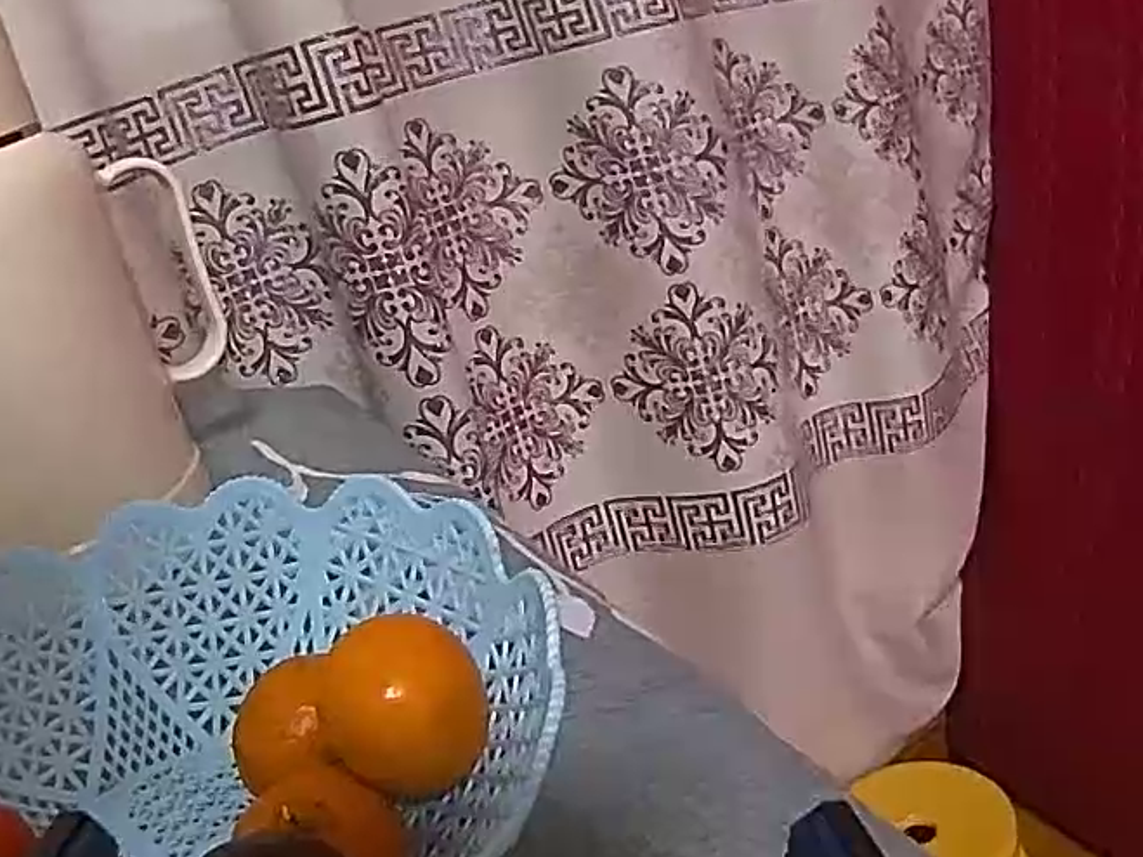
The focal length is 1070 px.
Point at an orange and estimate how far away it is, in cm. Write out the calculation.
Position in the image: (399, 689)
Edges: (404, 613), (404, 798)
Size in pixels = 798 - 613 = 185 px
Physical size ≈ 4.0 cm
Distance = focal length * physical size / size in pixels = 1070 * 4.0 / 185 = 23.1 cm
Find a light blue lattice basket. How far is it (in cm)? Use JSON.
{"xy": [82, 680], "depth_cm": 31.0}
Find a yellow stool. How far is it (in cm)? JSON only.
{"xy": [940, 805], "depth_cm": 95.4}
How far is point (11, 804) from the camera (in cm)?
28.3
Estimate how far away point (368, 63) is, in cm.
56.8
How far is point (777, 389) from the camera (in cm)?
79.1
